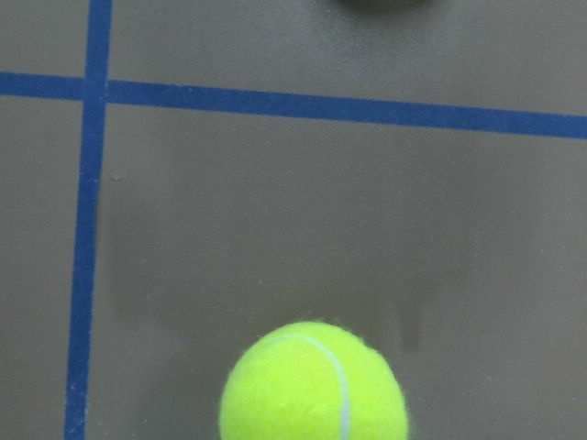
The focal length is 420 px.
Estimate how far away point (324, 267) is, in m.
0.19
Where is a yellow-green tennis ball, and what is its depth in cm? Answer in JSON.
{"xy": [308, 382], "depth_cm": 13.6}
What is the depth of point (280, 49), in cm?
18.6
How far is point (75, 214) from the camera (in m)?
0.19
